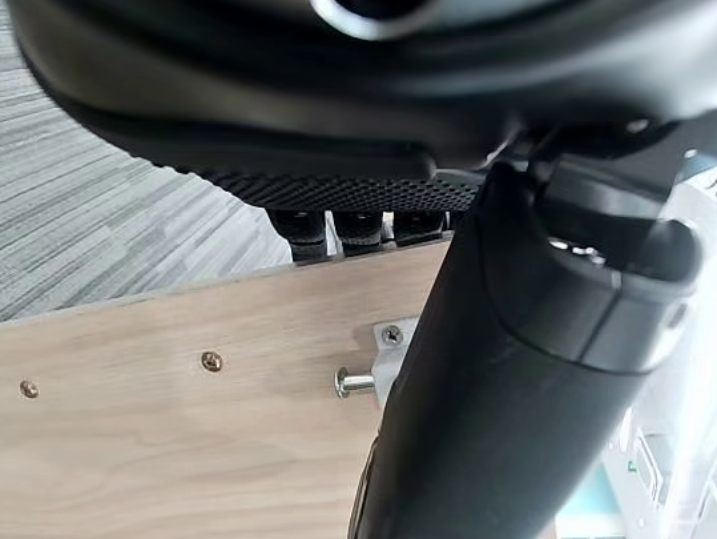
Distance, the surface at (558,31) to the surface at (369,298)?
about 110 millimetres
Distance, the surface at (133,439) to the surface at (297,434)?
about 78 millimetres
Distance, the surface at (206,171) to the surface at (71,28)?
about 25 millimetres
